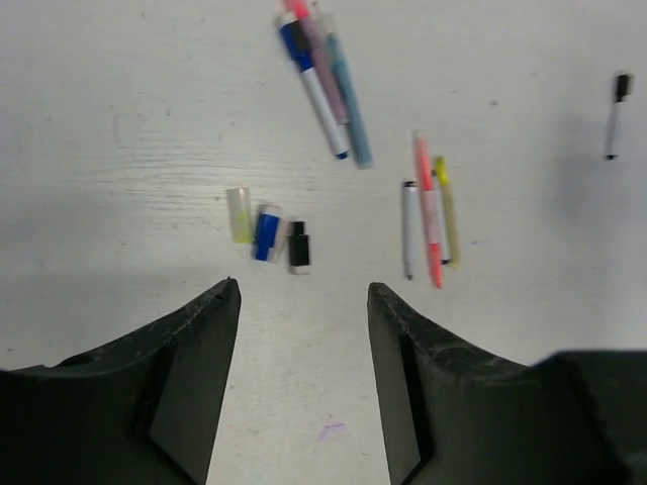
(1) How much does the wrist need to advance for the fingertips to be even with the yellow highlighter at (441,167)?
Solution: 20.4 cm.
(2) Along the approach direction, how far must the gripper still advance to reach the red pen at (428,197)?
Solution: 17.7 cm.
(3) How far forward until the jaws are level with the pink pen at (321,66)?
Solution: 20.7 cm.
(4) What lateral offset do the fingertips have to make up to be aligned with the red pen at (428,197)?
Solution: Right: 10.4 cm.
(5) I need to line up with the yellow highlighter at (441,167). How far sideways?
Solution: Right: 11.8 cm.
